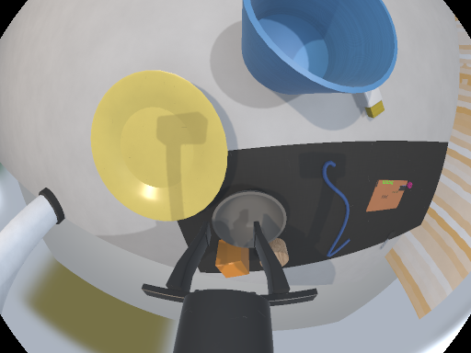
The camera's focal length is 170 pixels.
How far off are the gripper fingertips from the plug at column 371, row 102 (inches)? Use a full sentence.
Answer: The plug at column 371, row 102 lies roughly 7.8 inches from the fingertips.
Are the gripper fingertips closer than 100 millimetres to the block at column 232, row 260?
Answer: yes
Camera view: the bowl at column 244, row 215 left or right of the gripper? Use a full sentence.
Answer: Horizontally, the bowl at column 244, row 215 is offset from the gripper to the right.
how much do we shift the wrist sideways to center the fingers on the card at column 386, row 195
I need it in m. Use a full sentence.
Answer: Lining my fingers up with the card at column 386, row 195 takes a sideways move of 0.238 metres right.
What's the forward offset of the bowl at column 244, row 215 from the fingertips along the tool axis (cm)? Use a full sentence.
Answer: The approach depth from the fingertips to the bowl at column 244, row 215 is about 3.1 centimetres.
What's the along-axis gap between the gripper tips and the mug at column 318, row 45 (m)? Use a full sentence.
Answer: Moving straight along its axis, the tool tip reaches the level of the mug at column 318, row 45 after 0.036 metres.
